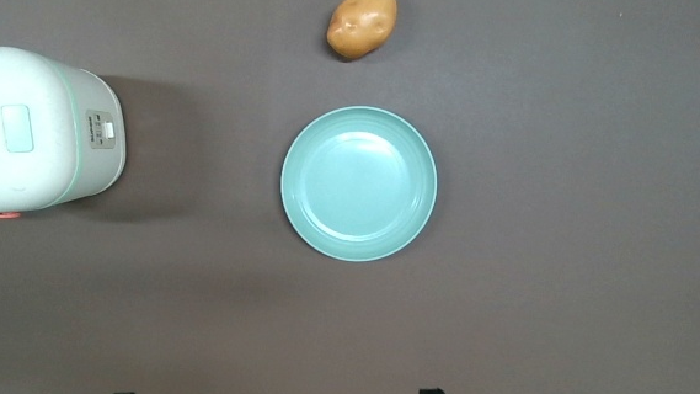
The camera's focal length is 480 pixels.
For the plate seen at <358, 179> versus the potato, the bigger one in real life is the plate.
Vertical direction in the photo, the potato to the plate seen at <358, 179>: down.
In this photo, the way the button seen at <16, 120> must go, left or right, to reach the plate seen at <358, 179> is right.
